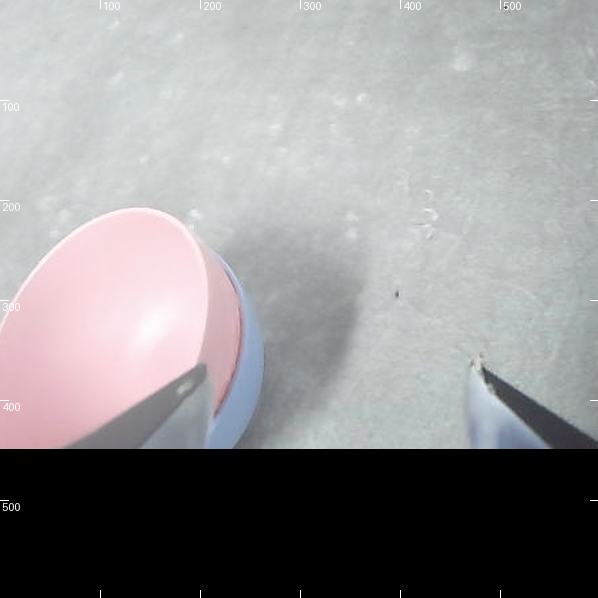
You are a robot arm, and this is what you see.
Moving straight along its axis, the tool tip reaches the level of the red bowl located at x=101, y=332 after 0.208m.
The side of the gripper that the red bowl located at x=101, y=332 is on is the left.
